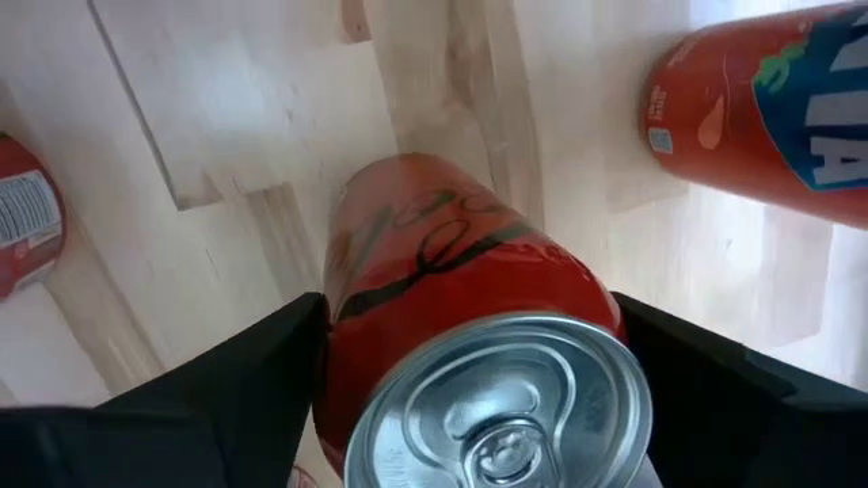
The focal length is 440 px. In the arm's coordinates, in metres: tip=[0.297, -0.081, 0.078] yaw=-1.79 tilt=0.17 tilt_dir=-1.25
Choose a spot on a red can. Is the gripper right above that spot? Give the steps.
Red can: at (31, 209)
Where the gripper would land: (474, 314)
Offset right in the image ~ -0.128 m
Offset up in the image ~ 0.020 m
Image right, in the arm's axes = (cos(yaw), sin(yaw)) = (cos(-1.79), sin(-1.79)) = (-0.217, -0.976)
Image up, in the arm's axes = (-sin(yaw), cos(yaw)) = (0.976, -0.217)
Move = offset right * image right + offset up * image up = -0.128 * (-0.217, -0.976) + 0.020 * (0.976, -0.217) = (0.047, 0.121) m
Goal = tip + move = (0.297, -0.081) + (0.047, 0.121) = (0.344, 0.040) m
Distance to move = sqrt(0.047**2 + 0.121**2) = 0.130 m
Lined up (within 0.02 m)? 0.130 >= 0.02, so no
